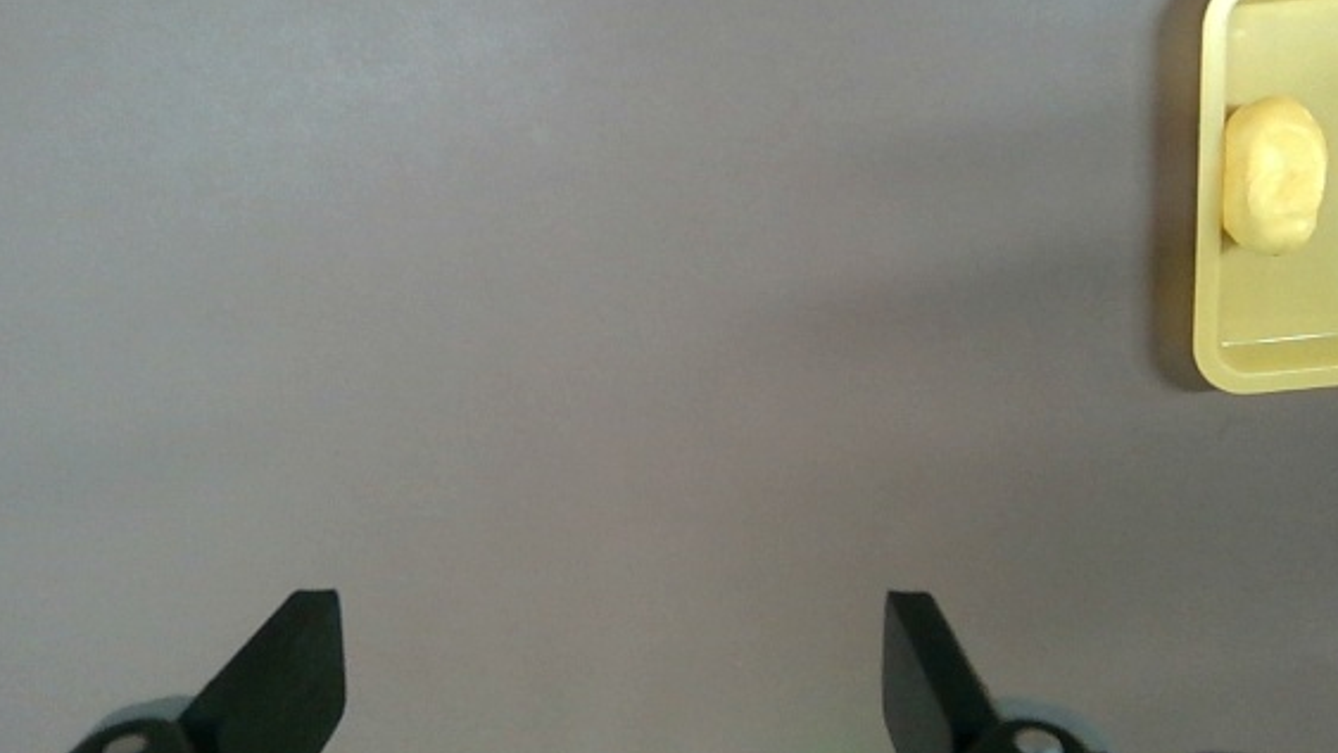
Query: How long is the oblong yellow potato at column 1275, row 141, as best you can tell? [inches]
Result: Probably 3.6 inches.
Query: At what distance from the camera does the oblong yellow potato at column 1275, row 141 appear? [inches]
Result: It's 20.5 inches away.
